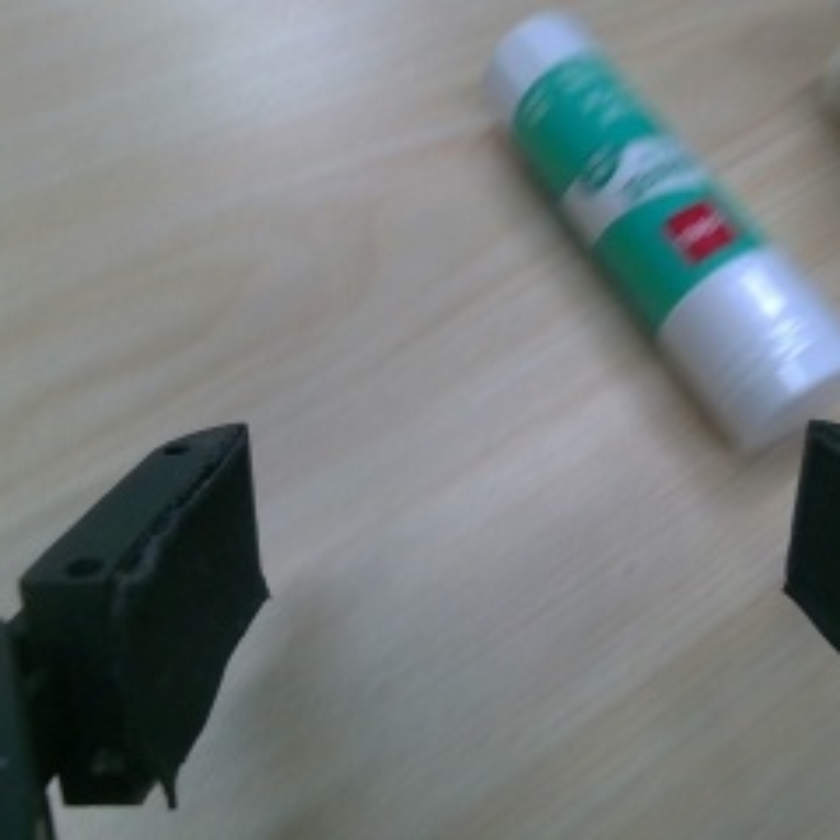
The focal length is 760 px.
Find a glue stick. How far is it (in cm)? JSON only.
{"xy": [768, 358], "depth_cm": 12.4}
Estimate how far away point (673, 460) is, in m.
0.141
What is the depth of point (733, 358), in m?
0.126
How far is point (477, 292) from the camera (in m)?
0.157
